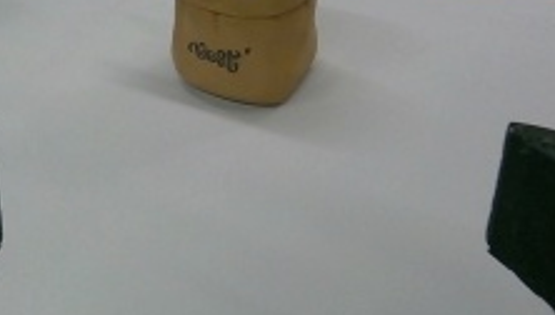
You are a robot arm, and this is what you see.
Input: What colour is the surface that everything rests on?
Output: The surface is a pale greyish white.
Input: which one is more distant the tan pouch-shaped holder at pixel 246,18 or pixel 246,278
Output: the tan pouch-shaped holder at pixel 246,18
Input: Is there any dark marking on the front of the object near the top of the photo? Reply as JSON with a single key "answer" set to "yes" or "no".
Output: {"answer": "yes"}
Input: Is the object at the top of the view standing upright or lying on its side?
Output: Standing upright
